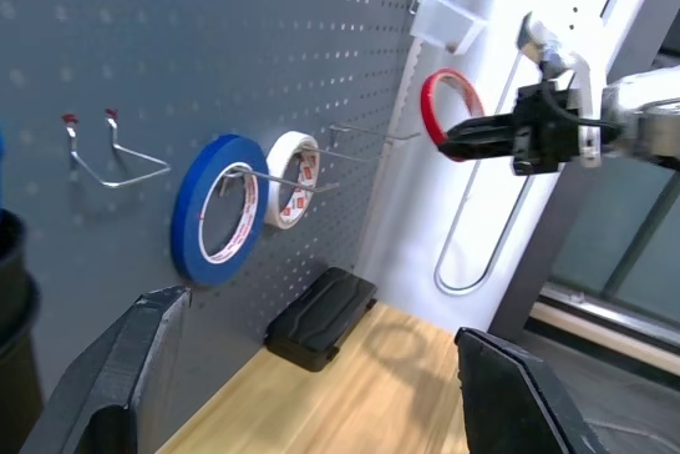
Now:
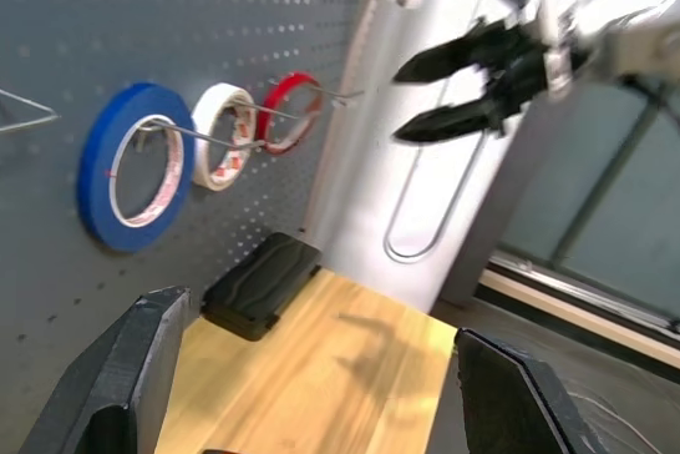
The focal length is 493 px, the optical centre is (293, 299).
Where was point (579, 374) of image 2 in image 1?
[641, 410]
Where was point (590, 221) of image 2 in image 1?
[644, 250]
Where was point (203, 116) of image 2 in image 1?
[276, 161]
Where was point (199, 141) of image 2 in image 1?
[273, 184]
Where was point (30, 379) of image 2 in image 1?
hidden
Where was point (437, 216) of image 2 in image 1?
[487, 249]
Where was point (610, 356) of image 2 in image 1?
[675, 391]
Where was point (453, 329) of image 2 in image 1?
hidden
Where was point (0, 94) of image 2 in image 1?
[123, 151]
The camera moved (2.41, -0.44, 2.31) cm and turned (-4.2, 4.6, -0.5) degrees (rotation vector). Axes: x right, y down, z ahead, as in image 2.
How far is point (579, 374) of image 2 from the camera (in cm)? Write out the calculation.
Match in image 1: (641, 410)
Lens distortion: too large to triangulate
Depth by eye: about 171.2 cm
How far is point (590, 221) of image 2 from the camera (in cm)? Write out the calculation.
Match in image 1: (644, 250)
Lens distortion: too large to triangulate
Depth by eye: about 178.7 cm
